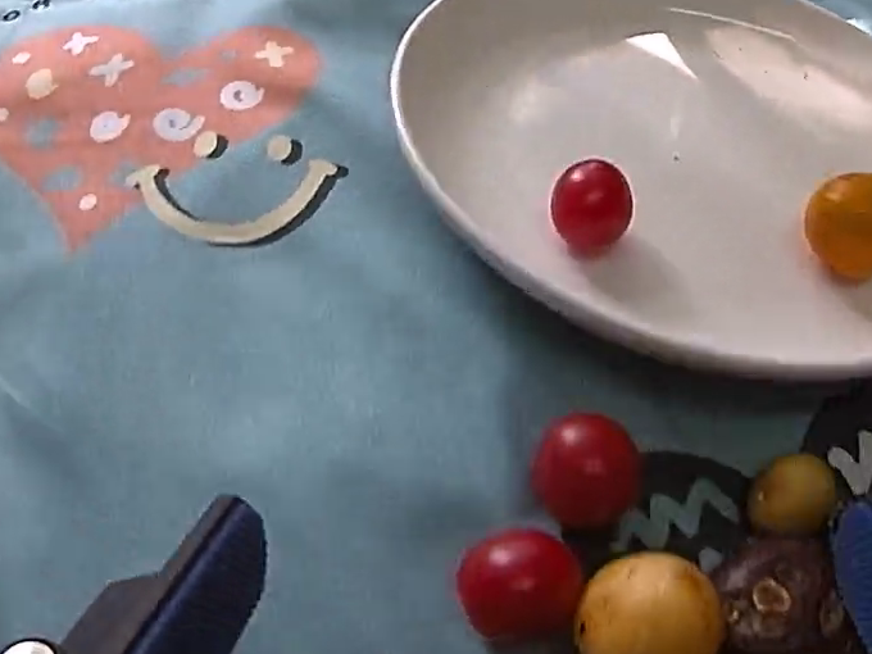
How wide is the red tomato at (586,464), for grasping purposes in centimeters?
3.1 centimeters

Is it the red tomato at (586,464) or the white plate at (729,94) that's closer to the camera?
the red tomato

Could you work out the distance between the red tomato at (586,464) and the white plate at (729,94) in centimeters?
22.0 centimeters

